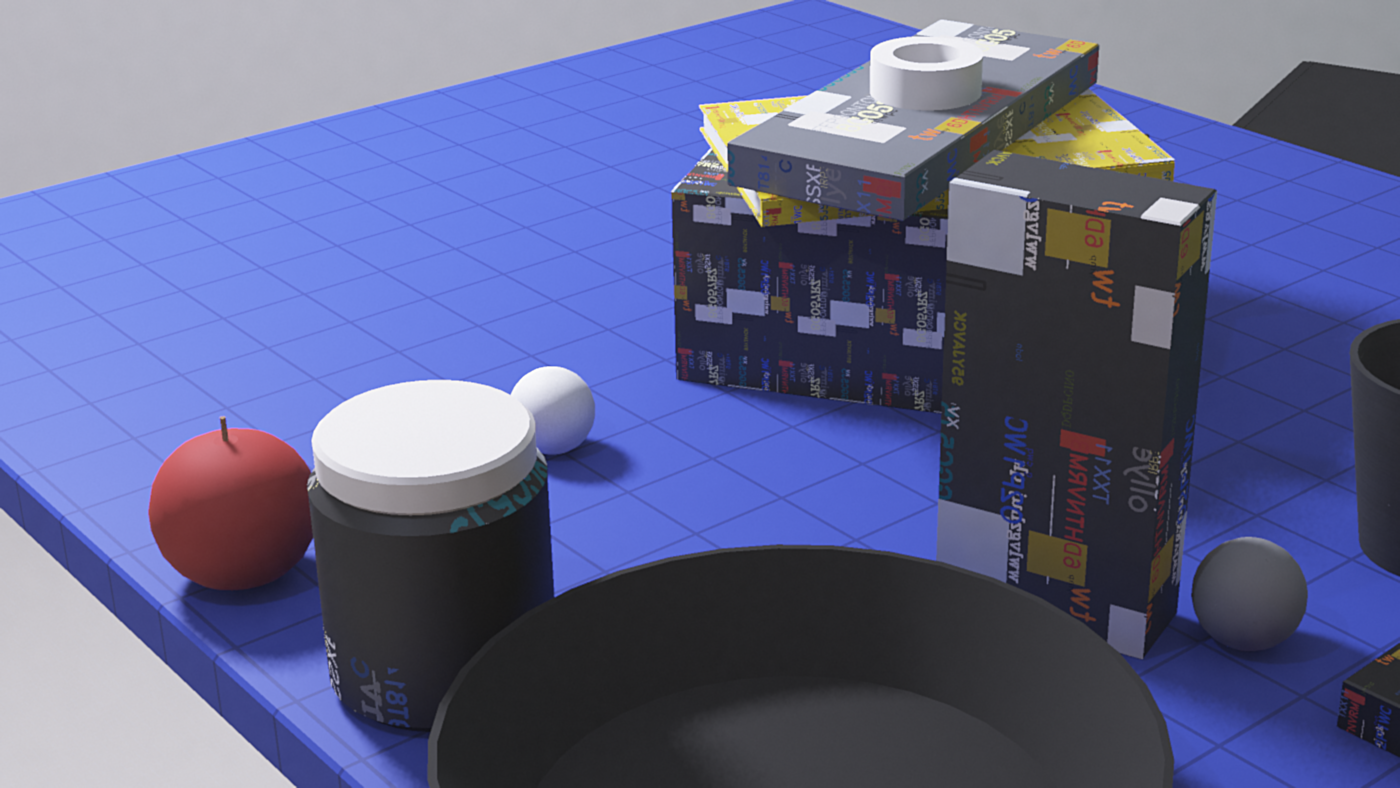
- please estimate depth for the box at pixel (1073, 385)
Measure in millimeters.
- 774 millimeters
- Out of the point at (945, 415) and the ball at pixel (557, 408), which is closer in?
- The point at (945, 415)
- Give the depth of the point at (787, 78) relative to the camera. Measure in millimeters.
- 1445 millimeters
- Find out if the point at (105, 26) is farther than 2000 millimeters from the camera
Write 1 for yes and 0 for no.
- 1
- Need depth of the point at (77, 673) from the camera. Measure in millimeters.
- 2517 millimeters
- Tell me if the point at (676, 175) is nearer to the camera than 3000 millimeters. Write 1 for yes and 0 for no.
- 1
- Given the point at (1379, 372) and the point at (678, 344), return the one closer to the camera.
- The point at (1379, 372)
